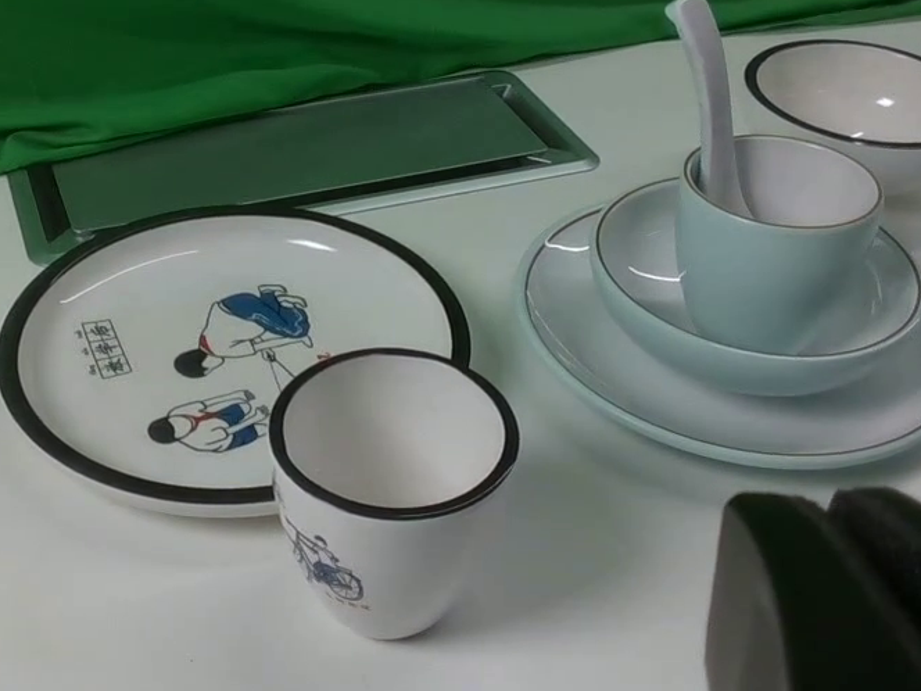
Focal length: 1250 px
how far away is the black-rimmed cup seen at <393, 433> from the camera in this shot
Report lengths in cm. 42.0 centimeters.
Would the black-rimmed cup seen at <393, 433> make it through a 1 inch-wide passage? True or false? False.
